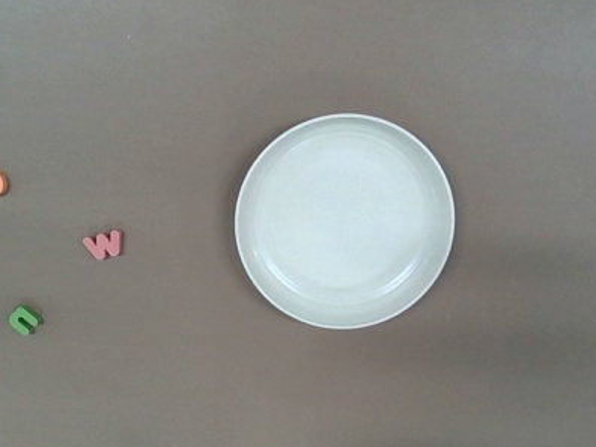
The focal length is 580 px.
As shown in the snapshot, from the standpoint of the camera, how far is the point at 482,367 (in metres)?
0.579

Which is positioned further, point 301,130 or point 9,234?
point 9,234

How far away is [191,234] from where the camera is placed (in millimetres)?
552

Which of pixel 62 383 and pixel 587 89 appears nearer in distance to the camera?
pixel 587 89

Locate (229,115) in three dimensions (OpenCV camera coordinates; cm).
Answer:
(-6.1, -9.6, 52.8)

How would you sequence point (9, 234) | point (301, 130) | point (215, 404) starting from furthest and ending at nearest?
point (215, 404)
point (9, 234)
point (301, 130)

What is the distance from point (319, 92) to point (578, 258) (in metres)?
0.293

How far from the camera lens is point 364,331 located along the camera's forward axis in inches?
22.49

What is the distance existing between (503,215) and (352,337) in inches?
7.31

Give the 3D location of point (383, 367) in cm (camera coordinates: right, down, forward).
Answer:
(8.6, 14.6, 58.0)

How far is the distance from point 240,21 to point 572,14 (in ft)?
0.938

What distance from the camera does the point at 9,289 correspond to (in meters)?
0.564

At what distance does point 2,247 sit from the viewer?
0.555 metres

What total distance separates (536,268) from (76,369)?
0.468m

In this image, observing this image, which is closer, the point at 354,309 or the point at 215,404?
the point at 354,309

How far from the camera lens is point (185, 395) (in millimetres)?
588

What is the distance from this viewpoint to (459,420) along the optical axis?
59.2cm

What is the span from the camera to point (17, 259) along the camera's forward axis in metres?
0.557

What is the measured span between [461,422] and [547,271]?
17.9 cm

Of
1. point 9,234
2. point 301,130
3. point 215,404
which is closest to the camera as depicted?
point 301,130

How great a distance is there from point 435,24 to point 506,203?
173mm

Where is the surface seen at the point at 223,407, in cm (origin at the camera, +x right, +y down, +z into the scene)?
(-7.7, 19.0, 59.1)

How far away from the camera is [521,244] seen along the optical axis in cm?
55.1
